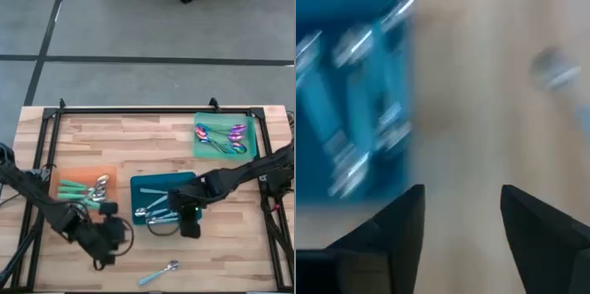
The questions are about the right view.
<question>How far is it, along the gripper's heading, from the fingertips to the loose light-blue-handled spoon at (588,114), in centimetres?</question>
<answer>Approx. 14.5 centimetres.</answer>
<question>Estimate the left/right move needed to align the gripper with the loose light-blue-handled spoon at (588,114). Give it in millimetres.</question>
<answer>128 millimetres right.</answer>
